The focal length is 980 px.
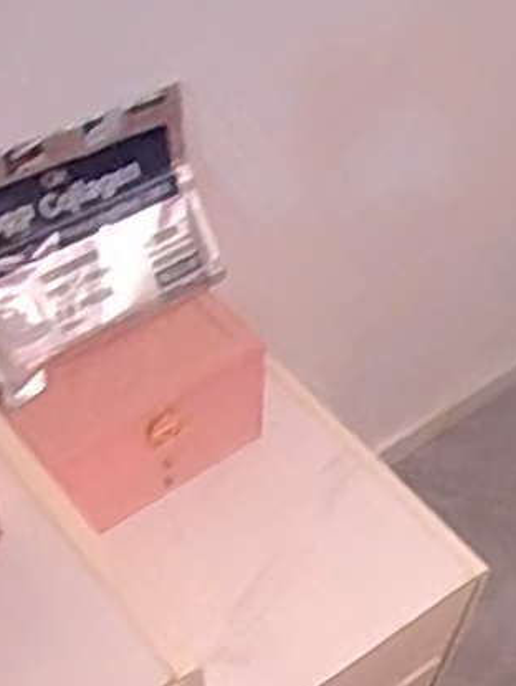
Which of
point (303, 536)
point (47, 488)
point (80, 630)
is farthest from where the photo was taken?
point (303, 536)

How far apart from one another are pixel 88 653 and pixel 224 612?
0.514 feet

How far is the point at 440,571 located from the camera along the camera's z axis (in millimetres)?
892

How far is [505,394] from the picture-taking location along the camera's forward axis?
1.831m

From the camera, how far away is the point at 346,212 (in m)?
1.492

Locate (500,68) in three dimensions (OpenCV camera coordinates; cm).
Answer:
(36.7, -41.1, 161.6)

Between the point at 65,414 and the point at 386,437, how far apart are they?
3.081 ft

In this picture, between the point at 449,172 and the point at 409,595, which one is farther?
the point at 449,172

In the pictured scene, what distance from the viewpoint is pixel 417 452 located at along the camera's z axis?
1.731 meters

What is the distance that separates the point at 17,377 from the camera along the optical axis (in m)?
0.846

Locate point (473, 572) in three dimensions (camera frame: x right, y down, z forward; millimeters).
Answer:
(196, 209, 888)

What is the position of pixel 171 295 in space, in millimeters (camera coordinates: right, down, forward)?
(-79, -42, 901)

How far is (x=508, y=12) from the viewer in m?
1.566

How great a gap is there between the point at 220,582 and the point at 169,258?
0.977 feet

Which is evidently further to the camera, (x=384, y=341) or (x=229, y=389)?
(x=384, y=341)

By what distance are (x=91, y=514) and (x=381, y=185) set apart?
81.9 cm

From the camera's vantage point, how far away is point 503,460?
171.3cm

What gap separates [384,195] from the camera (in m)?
1.532

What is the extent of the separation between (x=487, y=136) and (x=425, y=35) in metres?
0.248

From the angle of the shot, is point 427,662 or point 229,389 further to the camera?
point 427,662

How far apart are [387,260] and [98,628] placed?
951mm

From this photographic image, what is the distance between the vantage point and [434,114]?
60.31 inches

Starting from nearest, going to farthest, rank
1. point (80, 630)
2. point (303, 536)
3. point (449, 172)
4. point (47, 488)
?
point (80, 630) < point (47, 488) < point (303, 536) < point (449, 172)
